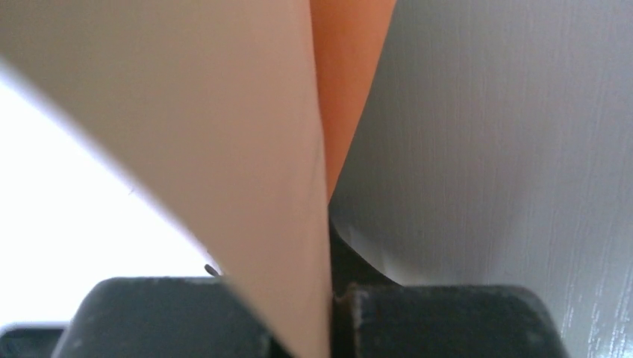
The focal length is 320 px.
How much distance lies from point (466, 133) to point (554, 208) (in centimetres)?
2.2

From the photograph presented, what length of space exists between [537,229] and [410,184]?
0.112 feet

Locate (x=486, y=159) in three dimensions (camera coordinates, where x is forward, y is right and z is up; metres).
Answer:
(0.069, 0.036, 0.004)

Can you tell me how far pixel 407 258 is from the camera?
0.358 ft

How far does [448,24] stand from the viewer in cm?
6.4

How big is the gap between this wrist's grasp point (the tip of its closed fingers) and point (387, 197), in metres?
0.052

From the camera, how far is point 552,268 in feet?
0.216

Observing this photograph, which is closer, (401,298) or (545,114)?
(401,298)

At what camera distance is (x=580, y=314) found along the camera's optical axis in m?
0.065

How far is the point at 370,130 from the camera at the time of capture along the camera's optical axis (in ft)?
0.323

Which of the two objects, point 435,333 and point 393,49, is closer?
point 435,333

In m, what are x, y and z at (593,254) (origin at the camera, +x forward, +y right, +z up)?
(0.058, 0.050, -0.014)

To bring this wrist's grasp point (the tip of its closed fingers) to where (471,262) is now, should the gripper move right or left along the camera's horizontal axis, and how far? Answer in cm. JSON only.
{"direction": "right", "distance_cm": 4.2}

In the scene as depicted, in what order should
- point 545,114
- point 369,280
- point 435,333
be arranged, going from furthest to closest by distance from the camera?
point 369,280 > point 545,114 > point 435,333

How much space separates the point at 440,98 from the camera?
7.2cm

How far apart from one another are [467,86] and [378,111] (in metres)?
0.029

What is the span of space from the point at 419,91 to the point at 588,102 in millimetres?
34

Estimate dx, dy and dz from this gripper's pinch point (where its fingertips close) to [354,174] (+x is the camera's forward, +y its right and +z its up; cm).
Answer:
(-3.4, 1.4, 1.8)

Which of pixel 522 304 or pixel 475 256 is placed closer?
pixel 522 304

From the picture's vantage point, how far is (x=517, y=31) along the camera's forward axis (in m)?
0.054

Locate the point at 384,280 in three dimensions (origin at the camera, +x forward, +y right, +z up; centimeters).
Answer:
(7.2, 1.5, -2.3)

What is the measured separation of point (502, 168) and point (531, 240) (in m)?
0.017

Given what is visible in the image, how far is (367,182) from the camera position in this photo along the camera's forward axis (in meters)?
0.111

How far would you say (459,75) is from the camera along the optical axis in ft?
0.218

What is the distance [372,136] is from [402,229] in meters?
0.032

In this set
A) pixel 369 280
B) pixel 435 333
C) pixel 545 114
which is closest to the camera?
pixel 435 333
